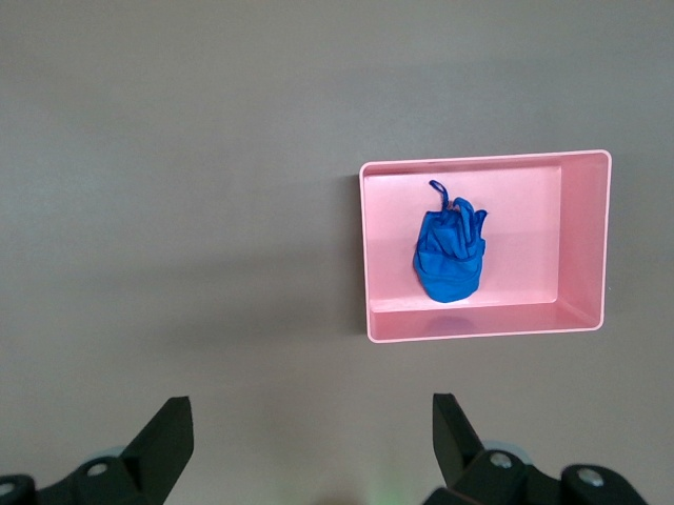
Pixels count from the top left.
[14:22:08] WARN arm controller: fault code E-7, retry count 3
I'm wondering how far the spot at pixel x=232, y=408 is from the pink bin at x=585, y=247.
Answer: Approximately 23.7 in.
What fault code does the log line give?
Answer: The log line gives fault code E-7.
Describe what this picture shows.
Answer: A small blue cloth pouch lies in a pink rectangular bin on a plain grey surface, with two black gripper fingers at the bottom edge.
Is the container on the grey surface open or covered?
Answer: It is open, with no lid on it.
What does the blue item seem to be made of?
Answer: It seems to be made of soft fabric.
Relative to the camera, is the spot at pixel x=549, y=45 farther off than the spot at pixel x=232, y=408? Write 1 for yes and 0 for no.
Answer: 0
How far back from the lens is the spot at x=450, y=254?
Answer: Approximately 23.8 in.
